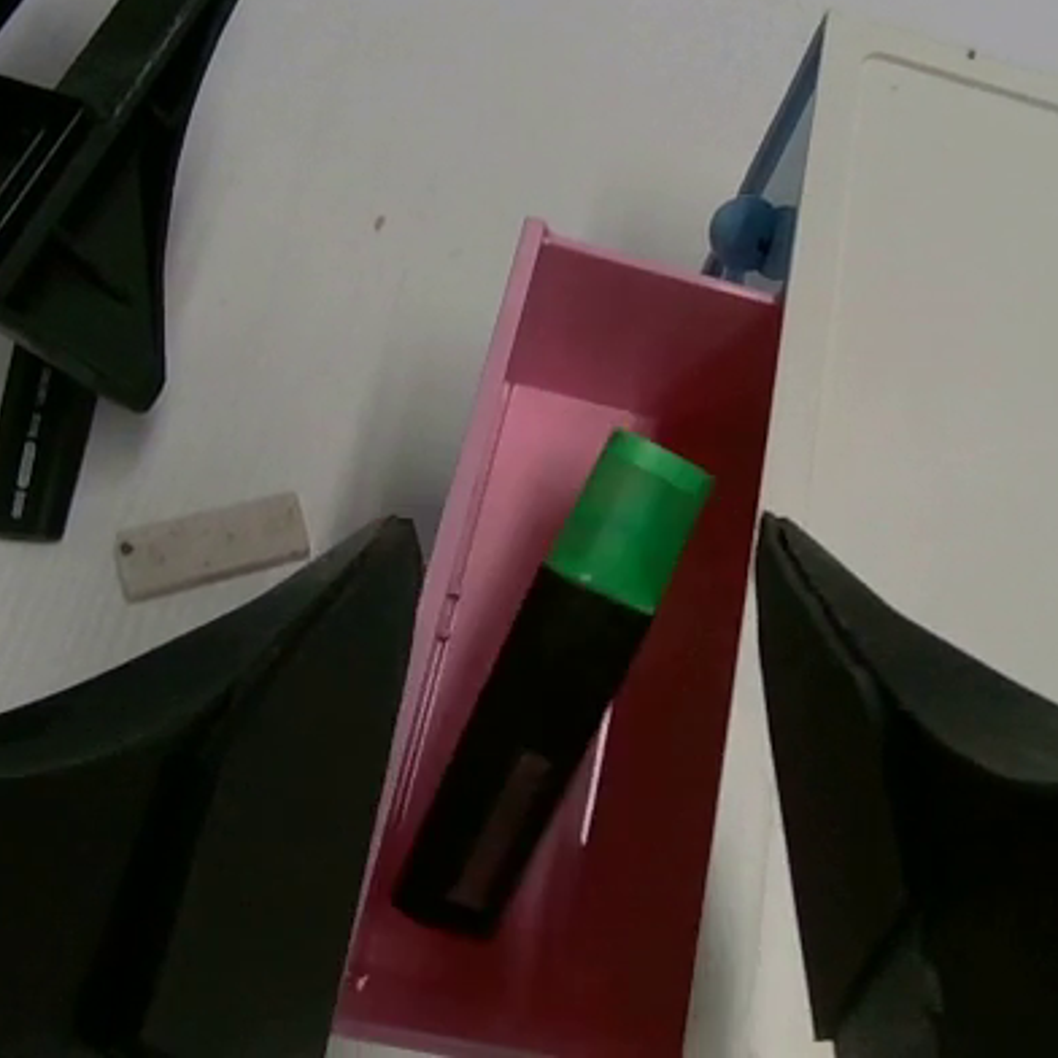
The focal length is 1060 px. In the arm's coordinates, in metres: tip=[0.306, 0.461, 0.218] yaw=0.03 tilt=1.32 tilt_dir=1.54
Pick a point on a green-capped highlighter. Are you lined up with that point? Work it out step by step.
Green-capped highlighter: at (560, 681)
Going straight down, the gripper lands at: (469, 740)
Offset right in the image ≈ 0.009 m
Offset up in the image ≈ -0.005 m (as if seen from straight overhead; perspective puts the point's pixel above the landing spot)
Image right, in the arm's axes = (cos(yaw), sin(yaw)) = (cos(0.03), sin(0.03)) = (1.000, 0.030)
Image up, in the arm's axes = (-sin(yaw), cos(yaw)) = (-0.030, 1.000)
Move = offset right · image right + offset up · image up = 0.009 · (1.000, 0.030) + (-0.005) · (-0.030, 1.000) = (0.009, -0.005) m
Goal = tip + move = (0.306, 0.461) + (0.009, -0.005) = (0.315, 0.456) m
Distance to move = √(0.009² + (-0.005)²) = 0.010 m
Lined up (within 0.02 m)? 0.010 < 0.02, so yes
